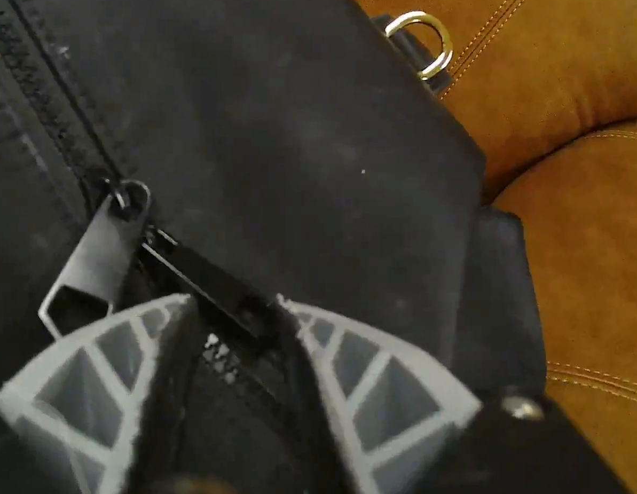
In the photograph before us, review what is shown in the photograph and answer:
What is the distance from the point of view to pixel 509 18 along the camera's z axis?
43.1cm

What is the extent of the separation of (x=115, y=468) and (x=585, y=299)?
1.151 feet

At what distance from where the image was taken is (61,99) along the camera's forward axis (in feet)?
0.357

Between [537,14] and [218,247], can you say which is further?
[537,14]

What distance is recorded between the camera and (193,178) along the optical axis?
124 millimetres

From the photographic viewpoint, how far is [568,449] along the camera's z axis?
73mm

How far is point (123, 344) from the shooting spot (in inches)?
3.66

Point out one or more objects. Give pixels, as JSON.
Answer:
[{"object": "small metal ring", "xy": [420, 44]}]

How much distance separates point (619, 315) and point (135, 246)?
32.7 cm

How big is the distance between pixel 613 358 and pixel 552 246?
0.106 m

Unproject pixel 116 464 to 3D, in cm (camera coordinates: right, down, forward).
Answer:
(-2.6, 2.9, 6.6)

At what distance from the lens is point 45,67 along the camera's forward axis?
107mm

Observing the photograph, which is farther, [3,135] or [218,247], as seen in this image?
[218,247]

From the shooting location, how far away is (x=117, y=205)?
11.3 cm

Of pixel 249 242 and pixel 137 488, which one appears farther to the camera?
pixel 249 242

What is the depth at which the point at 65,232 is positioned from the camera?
10.9 cm

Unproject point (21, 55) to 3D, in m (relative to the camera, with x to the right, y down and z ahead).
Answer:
(-0.067, -0.043, 0.104)

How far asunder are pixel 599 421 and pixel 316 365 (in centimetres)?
26.0
